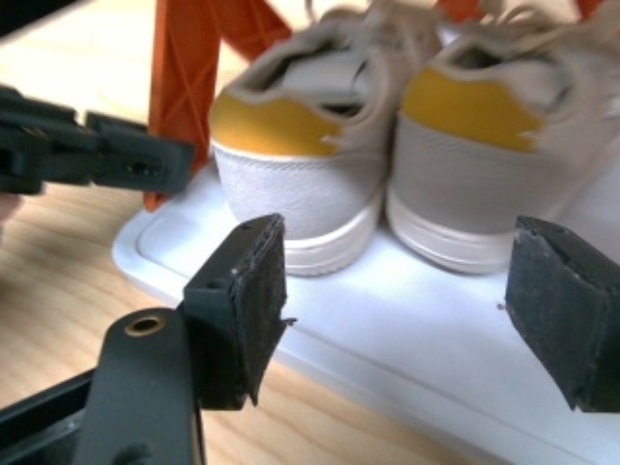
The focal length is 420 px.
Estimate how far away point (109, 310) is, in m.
0.171
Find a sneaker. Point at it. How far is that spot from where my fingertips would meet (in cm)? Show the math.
Where the fingertips would meet: pixel (396, 256), depth ≈ 11.2 cm
Sneaker: pixel (303, 115), depth ≈ 13.5 cm
Forward = object depth − fingertip depth = 13.5 − 11.2 = 2.3 cm
Right of the fingertips ≈ -2.8 cm
Down from the fingertips ≈ -4.4 cm
Distance = √(forward² + right² + down²) = √(2.3² + (-2.8)² + (-4.4)²) = 5.7 cm
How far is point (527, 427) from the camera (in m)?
0.122
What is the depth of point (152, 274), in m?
0.170
